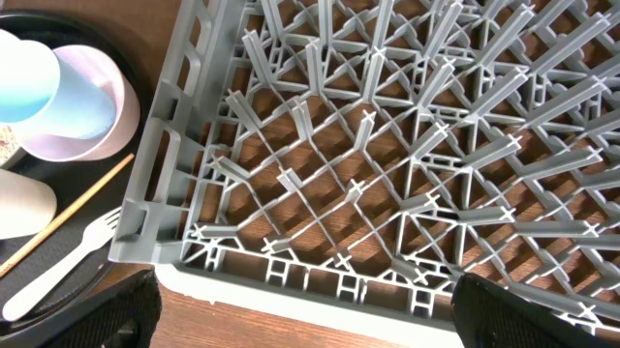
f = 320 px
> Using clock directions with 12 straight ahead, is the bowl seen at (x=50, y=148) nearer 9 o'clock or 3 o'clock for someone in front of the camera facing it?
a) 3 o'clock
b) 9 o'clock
a) 3 o'clock
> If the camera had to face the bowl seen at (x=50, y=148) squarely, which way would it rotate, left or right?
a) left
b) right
a) left
